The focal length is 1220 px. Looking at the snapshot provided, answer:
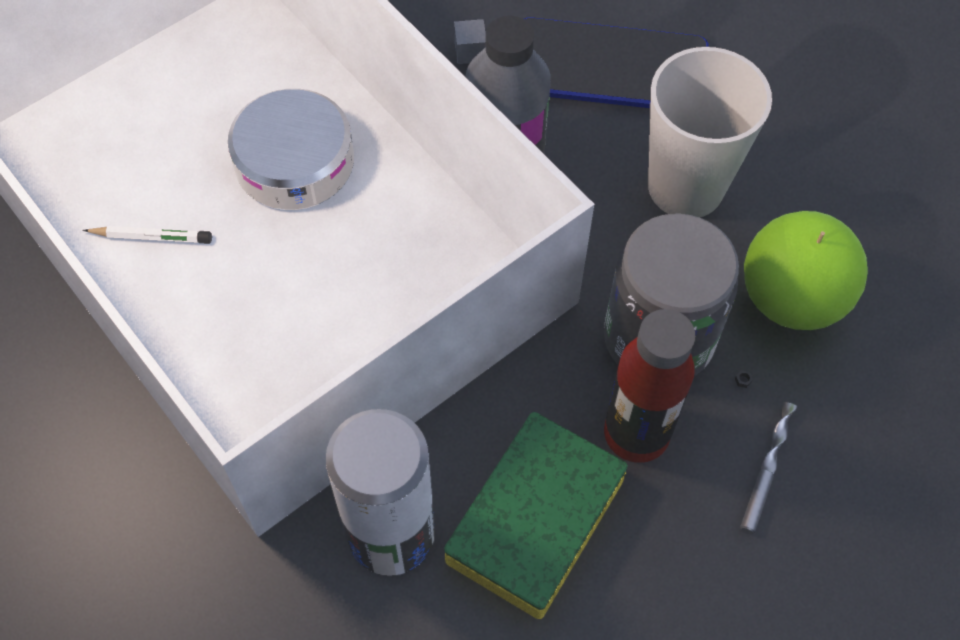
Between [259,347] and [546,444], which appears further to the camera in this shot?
[259,347]

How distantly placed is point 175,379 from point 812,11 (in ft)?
1.818

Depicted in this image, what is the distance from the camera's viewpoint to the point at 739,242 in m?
0.848

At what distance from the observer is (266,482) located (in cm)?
69.5

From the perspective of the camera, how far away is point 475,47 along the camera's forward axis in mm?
906

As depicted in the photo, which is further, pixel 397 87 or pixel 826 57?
pixel 826 57

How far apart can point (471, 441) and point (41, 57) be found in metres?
0.415

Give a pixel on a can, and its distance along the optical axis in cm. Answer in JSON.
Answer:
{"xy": [383, 490], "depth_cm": 62.0}

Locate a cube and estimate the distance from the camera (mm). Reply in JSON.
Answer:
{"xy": [469, 39], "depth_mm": 903}

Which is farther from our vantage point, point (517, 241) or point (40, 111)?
point (40, 111)

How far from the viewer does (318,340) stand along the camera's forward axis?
0.807 m

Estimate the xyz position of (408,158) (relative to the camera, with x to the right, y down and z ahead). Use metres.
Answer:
(-0.051, -0.116, 0.876)

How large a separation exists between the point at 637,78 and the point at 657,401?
31.2 cm

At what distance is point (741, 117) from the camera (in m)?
0.818

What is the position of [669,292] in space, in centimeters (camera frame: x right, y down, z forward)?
(11.0, -1.6, 71.4)

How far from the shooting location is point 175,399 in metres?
0.658

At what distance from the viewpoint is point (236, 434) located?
30.52 inches

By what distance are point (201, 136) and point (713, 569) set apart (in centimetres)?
46.7

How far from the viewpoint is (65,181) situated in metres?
0.865
